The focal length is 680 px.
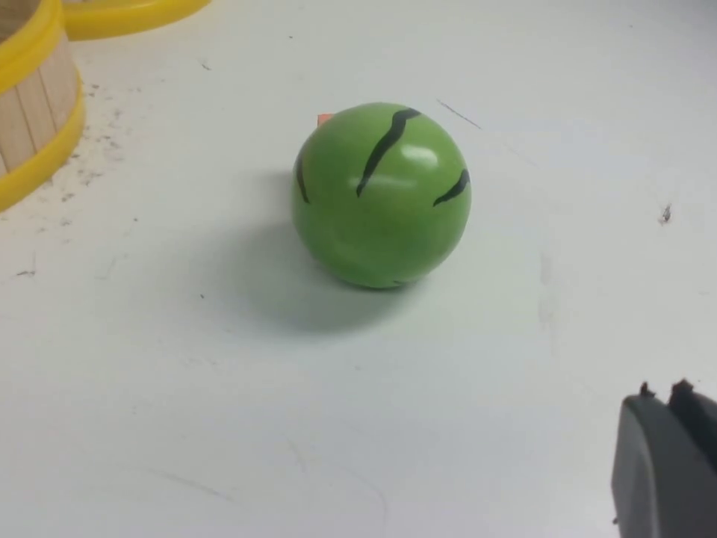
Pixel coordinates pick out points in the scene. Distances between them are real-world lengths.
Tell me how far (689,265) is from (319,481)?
214 mm

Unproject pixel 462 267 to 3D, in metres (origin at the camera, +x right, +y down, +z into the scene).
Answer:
(0.049, -0.001, 0.319)

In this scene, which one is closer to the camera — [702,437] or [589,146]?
[702,437]

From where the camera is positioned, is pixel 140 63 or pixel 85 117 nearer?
pixel 85 117

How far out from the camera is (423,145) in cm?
26.4

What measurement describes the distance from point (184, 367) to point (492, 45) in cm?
34.2

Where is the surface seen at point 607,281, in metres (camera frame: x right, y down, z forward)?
(0.119, 0.006, 0.317)

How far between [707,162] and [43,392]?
36.8cm

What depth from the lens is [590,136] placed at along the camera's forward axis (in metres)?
0.408

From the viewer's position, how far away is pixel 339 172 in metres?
0.260

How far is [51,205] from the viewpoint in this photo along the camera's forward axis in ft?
1.100

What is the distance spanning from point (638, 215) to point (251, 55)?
10.55 inches

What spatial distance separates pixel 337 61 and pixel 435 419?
0.939 feet

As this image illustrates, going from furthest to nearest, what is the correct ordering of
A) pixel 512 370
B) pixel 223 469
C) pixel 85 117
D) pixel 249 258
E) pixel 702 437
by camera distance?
pixel 85 117
pixel 249 258
pixel 512 370
pixel 223 469
pixel 702 437

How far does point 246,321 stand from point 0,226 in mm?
130

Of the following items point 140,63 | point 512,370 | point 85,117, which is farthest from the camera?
point 140,63

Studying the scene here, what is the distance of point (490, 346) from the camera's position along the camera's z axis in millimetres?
284

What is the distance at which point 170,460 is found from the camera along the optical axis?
23.9 cm

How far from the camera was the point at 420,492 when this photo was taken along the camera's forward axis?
0.235 metres

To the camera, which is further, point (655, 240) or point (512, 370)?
point (655, 240)

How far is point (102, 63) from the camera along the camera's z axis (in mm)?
438

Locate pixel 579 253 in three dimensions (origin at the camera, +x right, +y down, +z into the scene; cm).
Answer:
(10.9, -0.8, 33.0)

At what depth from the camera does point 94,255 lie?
0.311 m
